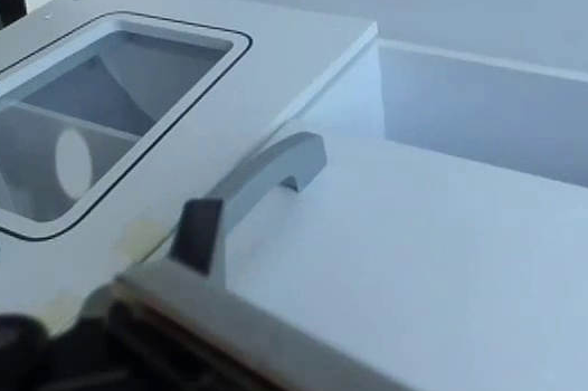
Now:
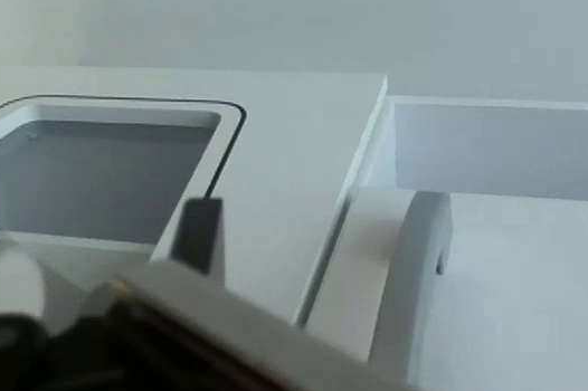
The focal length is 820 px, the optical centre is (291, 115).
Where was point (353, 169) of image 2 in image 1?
[297, 104]
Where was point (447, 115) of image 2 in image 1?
[414, 62]
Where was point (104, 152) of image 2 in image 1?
[161, 60]
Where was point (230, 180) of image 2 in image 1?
[209, 100]
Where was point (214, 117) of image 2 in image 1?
[229, 44]
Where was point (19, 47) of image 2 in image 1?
out of view
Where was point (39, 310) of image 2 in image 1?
[86, 170]
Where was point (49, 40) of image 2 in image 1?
out of view
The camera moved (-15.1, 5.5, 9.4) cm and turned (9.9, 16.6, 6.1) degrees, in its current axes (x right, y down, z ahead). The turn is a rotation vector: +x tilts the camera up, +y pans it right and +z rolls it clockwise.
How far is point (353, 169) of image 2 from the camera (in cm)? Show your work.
Same point in image 1: (297, 104)
Lens distortion: small
Corrected for the turn = (297, 104) rotated by (-9.9, -16.6, -6.1) degrees = (58, 263)
Shift in x = 58 - 353 = -295 px
Pixels from centre = 58 - 291 = -233 px
Depth = (focal length · move right - pixels from centre · move ahead) / shift = (820 · (-15.1) - (-233) · 9.4) / (-295) = (-12382 - (-2190.2)) / (-295) = -10191.8 / (-295) = 34.5 cm
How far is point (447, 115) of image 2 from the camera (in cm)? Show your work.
Same point in image 1: (414, 62)
Lens distortion: small
Corrected for the turn = (414, 62) rotated by (-9.9, -16.6, -6.1) degrees = (176, 205)
Shift in x = 176 - 447 = -271 px
Pixels from centre = 176 - 291 = -115 px
Depth = (focal length · move right - pixels from centre · move ahead) / shift = (820 · (-15.1) - (-115) · 9.4) / (-271) = (-12382 - (-1081)) / (-271) = -11301 / (-271) = 41.7 cm
